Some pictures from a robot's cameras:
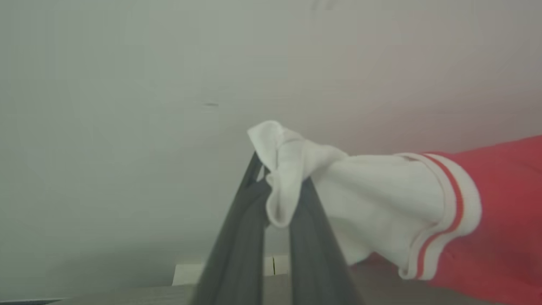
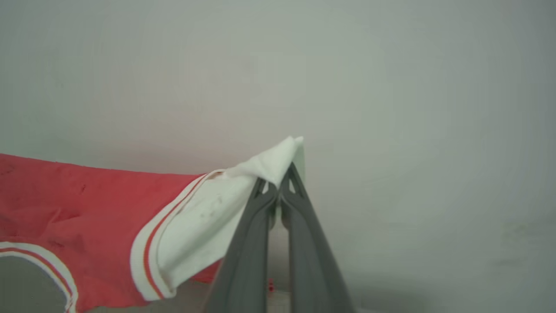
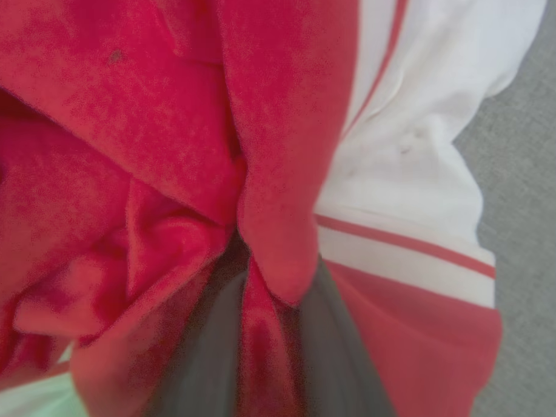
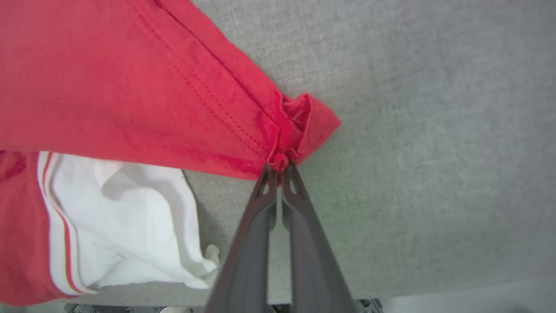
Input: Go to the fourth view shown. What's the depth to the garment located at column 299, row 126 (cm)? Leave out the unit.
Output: 9.7
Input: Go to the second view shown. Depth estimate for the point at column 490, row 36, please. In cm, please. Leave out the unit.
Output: 19.6
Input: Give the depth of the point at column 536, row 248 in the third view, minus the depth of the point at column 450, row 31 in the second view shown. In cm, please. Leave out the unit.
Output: -10.2
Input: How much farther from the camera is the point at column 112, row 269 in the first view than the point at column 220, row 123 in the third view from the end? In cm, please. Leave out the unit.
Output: 21.8
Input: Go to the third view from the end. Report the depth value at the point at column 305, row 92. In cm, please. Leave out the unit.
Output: 25.2
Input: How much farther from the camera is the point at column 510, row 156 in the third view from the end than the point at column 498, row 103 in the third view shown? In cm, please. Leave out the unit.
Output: 15.5
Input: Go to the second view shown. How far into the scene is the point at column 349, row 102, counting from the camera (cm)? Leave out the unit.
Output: 25.1
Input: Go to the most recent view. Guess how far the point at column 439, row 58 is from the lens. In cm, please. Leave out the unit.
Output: 9.1
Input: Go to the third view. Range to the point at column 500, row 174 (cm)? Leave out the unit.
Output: 9.7
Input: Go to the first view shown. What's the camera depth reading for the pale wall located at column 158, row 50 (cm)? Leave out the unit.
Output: 23.9
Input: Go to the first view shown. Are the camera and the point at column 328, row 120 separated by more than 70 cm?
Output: nope
